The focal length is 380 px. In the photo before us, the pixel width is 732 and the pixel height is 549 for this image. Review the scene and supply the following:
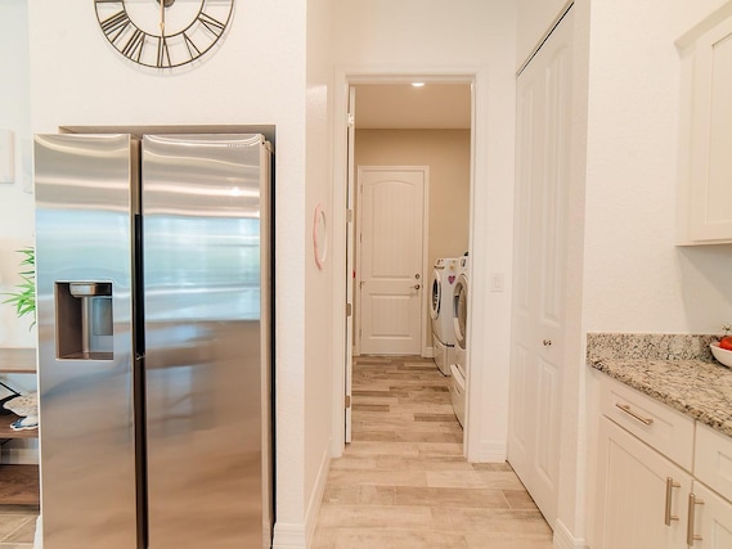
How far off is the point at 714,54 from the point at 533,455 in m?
1.92

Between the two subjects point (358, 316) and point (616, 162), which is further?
point (358, 316)

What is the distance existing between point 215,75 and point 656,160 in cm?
183

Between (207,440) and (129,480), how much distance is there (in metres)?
0.36

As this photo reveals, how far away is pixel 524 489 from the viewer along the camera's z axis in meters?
2.15

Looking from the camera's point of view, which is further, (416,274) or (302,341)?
(416,274)

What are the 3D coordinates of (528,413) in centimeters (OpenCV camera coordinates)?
(91, 78, 212)

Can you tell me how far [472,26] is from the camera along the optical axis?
2.37 m

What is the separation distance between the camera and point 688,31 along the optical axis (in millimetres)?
1386

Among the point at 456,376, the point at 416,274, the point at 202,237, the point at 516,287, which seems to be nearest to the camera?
the point at 202,237

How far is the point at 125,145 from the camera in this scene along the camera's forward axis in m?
1.45

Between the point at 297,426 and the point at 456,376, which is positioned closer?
the point at 297,426

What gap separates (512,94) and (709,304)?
1.58 metres

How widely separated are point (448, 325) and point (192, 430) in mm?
3109

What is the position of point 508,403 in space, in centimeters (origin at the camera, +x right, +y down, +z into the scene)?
(92, 83, 243)

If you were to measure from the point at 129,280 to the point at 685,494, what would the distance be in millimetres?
1955

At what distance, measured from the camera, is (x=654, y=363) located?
4.73 feet

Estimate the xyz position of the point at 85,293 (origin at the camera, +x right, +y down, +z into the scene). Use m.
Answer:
(-1.10, 0.08, 1.51)

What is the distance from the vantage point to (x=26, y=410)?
2.00 metres

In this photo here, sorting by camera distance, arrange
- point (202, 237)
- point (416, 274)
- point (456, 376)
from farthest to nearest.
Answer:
point (416, 274), point (456, 376), point (202, 237)

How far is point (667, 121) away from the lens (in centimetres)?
147

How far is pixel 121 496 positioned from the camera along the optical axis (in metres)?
1.52

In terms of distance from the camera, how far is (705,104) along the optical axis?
1.35 m
